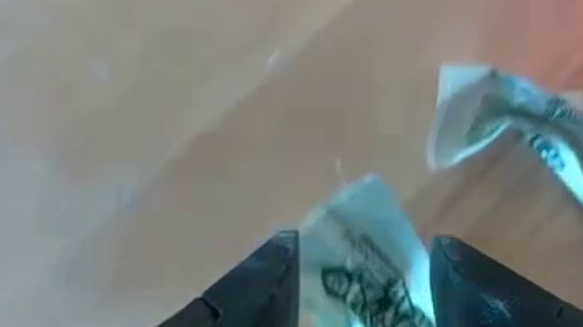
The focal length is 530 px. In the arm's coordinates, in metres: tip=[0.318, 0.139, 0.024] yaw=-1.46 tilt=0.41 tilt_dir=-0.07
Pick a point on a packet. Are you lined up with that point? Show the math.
Packet: pixel (367, 292)
Spot straight below the gripper: (360, 253)
Gap right in the image: about 0.001 m
Gap up in the image: about -0.009 m
Image right, in the arm's axes = (cos(yaw), sin(yaw)) = (cos(-1.46), sin(-1.46)) = (0.111, -0.994)
Image up, in the arm's axes = (-sin(yaw), cos(yaw)) = (0.994, 0.111)
Move = gap right * image right + gap up * image up = 0.001 * (0.111, -0.994) + (-0.009) * (0.994, 0.111) = (-0.009, -0.002) m
Goal = tip + move = (0.318, 0.139) + (-0.009, -0.002) = (0.309, 0.137) m
Distance to move = sqrt((-0.009)^2 + (-0.002)^2) = 0.009 m
Lined up (within 0.02 m)? 0.009 < 0.02, so yes
